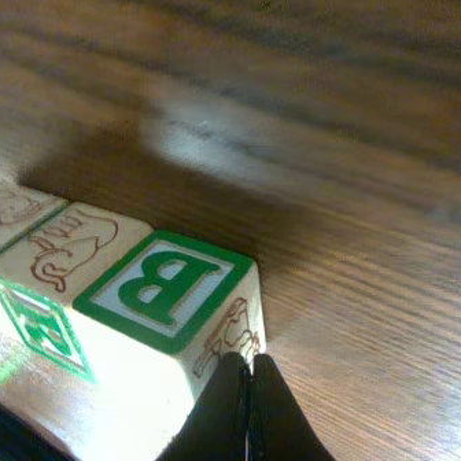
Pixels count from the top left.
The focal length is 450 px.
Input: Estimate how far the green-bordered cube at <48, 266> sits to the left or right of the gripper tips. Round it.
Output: 0.05 m left
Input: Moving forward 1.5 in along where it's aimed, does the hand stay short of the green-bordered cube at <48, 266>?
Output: No
